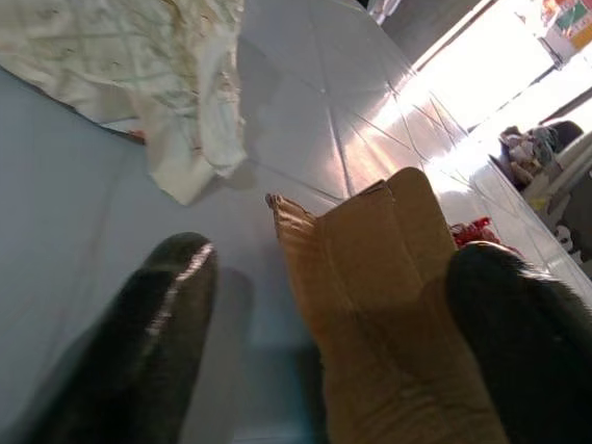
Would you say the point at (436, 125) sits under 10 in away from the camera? no
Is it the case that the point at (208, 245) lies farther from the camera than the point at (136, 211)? no
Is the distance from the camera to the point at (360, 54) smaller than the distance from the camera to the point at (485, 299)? no
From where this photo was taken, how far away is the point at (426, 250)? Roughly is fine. around 5 in
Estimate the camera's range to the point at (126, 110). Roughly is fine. around 6 in
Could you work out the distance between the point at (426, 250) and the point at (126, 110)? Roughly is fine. around 4 in
